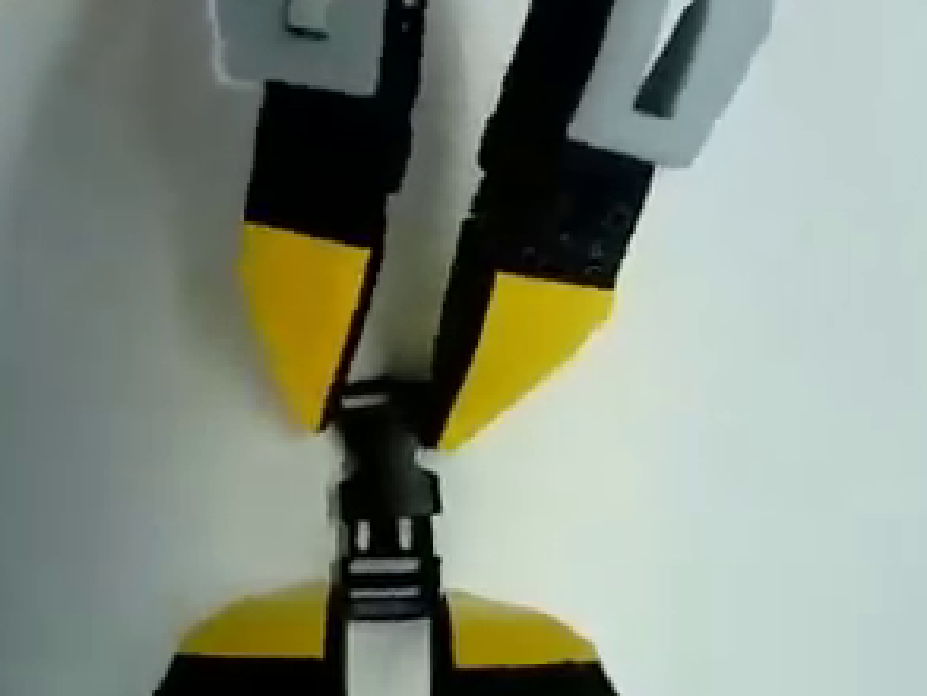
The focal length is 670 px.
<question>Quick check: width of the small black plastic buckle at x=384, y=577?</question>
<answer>0.020 meters.</answer>
